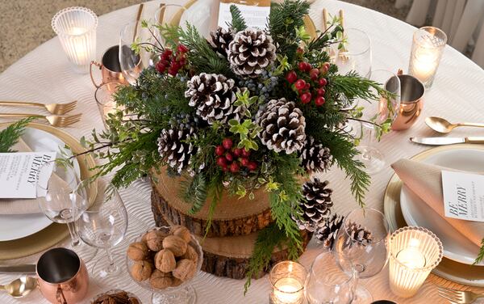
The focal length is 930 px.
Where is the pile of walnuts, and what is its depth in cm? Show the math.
Position in the image: (164, 258)
Endpoints: (133, 264), (196, 252)
Size in the image = √((196 − 133)² + (264 − 252)²) = 64 px
Actual size ≈ 9.8 cm
Depth = focal length × actual size ÷ size in the image = 930 × 9.8 ÷ 64 = 142.4 cm
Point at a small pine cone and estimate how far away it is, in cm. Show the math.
Position in the image: (214, 97)
Endpoints: (190, 79), (239, 119)
Size in the image = √((239 − 190)² + (119 − 79)²) = 63 px
Actual size ≈ 9.2 cm
Depth = focal length × actual size ÷ size in the image = 930 × 9.2 ÷ 63 = 135.8 cm
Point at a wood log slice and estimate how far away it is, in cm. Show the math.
Position in the image: (234, 253)
Endpoints: (156, 224), (305, 247)
Size in the image = √((305 − 156)² + (247 − 224)²) = 151 px
Actual size ≈ 24.9 cm
Depth = focal length × actual size ÷ size in the image = 930 × 24.9 ÷ 151 = 153.4 cm
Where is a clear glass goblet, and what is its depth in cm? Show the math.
Position in the image: (105, 230)
Endpoints: (103, 179), (110, 285)
Size in the image = √((110 − 103)² + (285 − 179)²) = 106 px
Actual size ≈ 17.3 cm
Depth = focal length × actual size ÷ size in the image = 930 × 17.3 ÷ 106 = 151.8 cm
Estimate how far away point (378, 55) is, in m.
1.866
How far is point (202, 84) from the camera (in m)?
1.352
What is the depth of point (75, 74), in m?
1.835
